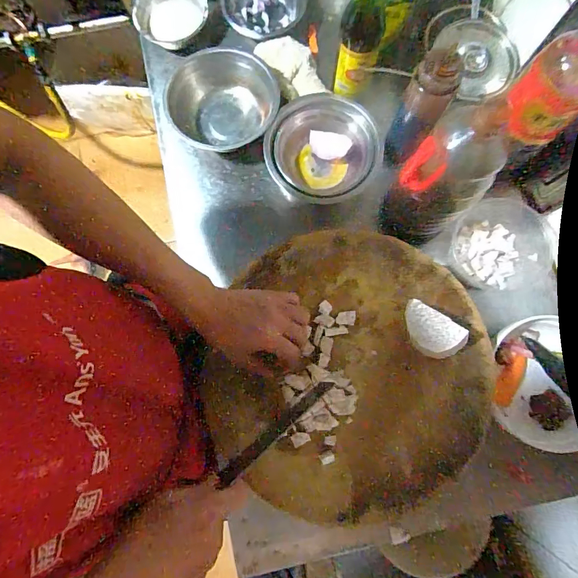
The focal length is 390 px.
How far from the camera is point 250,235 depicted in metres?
0.667

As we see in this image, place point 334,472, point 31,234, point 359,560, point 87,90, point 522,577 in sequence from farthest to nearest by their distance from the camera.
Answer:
point 87,90
point 359,560
point 522,577
point 334,472
point 31,234

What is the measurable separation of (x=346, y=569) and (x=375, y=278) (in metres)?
1.215

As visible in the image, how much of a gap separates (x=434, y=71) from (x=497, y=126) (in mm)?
147

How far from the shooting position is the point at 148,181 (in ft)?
5.421

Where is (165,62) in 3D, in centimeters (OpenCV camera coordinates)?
(-23.0, -42.1, 72.2)

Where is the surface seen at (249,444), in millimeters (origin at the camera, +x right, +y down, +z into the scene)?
(-48, 191, 476)

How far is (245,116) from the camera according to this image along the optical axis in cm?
70.5

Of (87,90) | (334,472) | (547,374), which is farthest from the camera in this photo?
(87,90)

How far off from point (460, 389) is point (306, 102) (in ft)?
1.644

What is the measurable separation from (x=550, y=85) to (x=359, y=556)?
1447 mm

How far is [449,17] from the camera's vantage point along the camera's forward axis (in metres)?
0.646

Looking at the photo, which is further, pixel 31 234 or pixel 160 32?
pixel 160 32

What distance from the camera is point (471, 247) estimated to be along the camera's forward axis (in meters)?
0.616

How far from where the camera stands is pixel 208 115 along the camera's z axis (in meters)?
0.708

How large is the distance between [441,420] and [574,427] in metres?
0.216

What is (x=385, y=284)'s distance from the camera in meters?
0.555

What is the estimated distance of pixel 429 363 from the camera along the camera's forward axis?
1.750 ft

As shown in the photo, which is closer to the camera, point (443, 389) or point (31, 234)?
point (31, 234)

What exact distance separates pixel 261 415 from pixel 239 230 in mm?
319

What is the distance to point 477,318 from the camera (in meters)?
0.538

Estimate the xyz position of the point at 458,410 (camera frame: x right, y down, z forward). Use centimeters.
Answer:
(22.7, 16.3, 52.0)

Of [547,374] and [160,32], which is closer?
[547,374]
